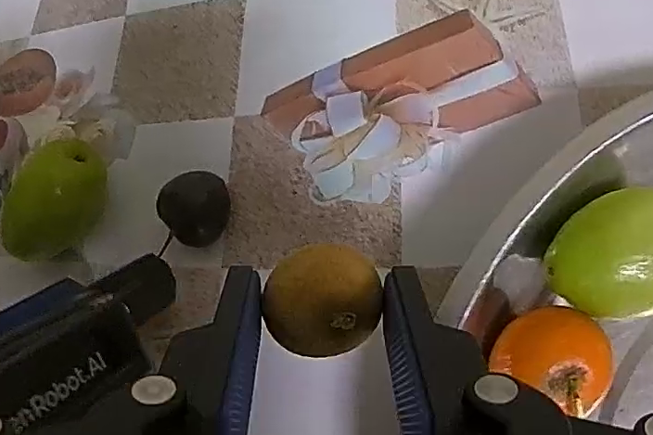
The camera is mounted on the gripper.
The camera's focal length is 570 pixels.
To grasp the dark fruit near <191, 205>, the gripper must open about 0.026 metres.
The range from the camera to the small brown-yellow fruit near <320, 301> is 0.112 metres.
